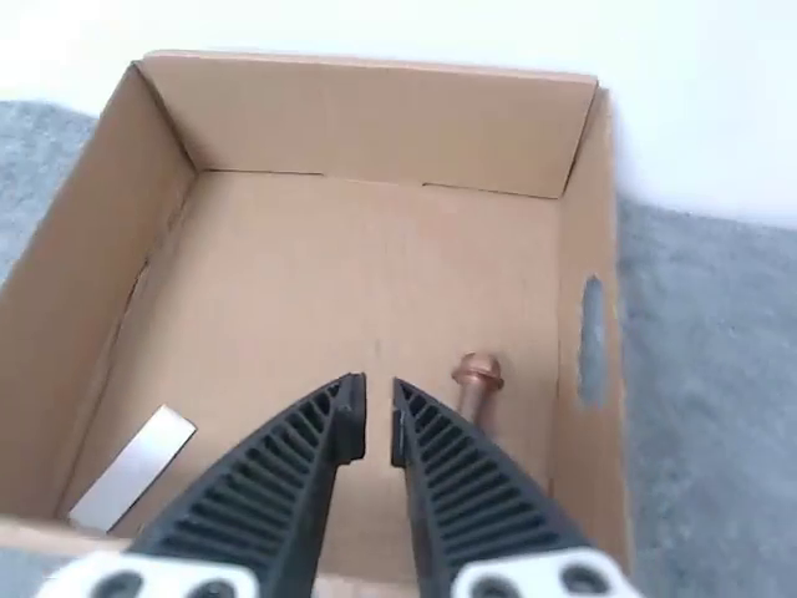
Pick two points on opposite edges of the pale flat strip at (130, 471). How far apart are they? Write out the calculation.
Real size ≈ 1.8 cm
Endpoints: (115, 458), (149, 488)
Apparent size = √((149 − 115)² + (488 − 458)²) = 45 px
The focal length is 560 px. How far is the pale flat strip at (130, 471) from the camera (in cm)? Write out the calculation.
Depth = focal length × real size ÷ apparent size = 560 × 1.8 ÷ 45 = 22.4 cm
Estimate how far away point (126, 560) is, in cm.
7.5
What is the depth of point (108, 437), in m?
0.221
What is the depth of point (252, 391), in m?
0.229
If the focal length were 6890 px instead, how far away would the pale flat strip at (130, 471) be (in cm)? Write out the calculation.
Depth = focal length × real size ÷ apparent size = 6890 × 1.8 ÷ 45 = 275.6 cm
